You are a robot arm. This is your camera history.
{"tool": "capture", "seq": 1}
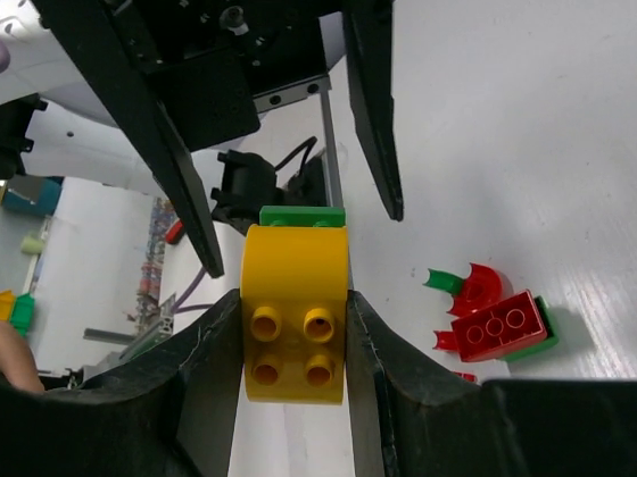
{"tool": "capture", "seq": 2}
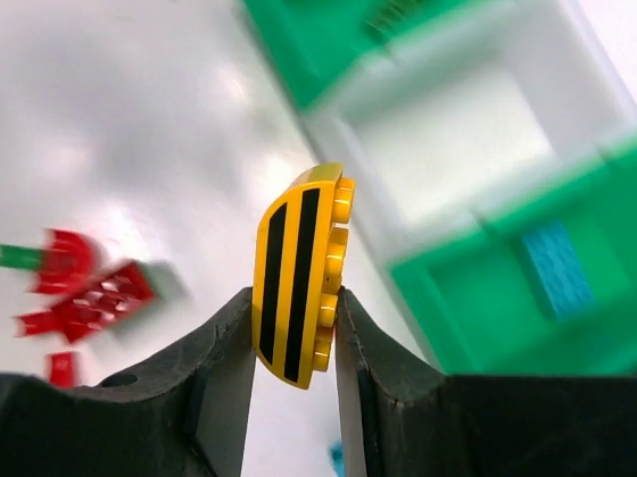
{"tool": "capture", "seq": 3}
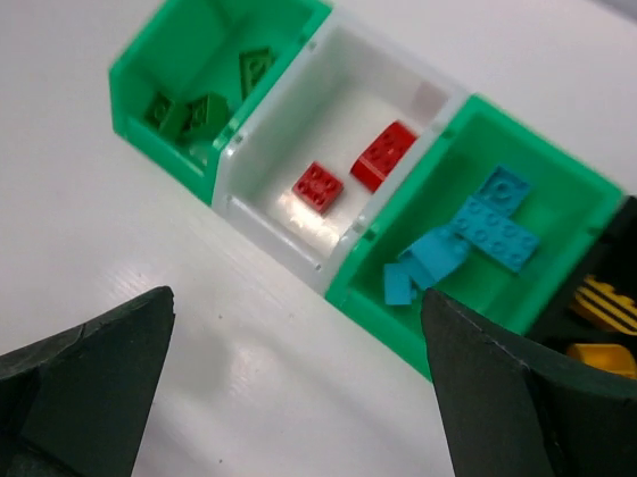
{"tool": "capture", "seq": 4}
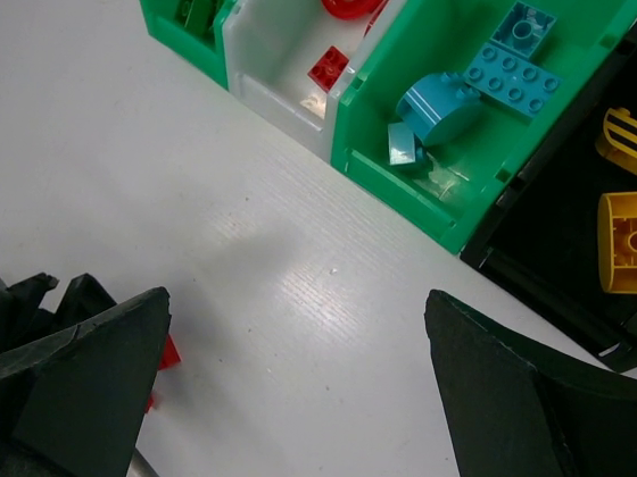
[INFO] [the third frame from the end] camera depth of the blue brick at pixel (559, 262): 32.9 centimeters.
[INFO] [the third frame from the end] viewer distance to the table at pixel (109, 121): 34.1 centimeters.
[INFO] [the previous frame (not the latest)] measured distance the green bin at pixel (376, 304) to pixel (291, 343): 8.8 centimeters.
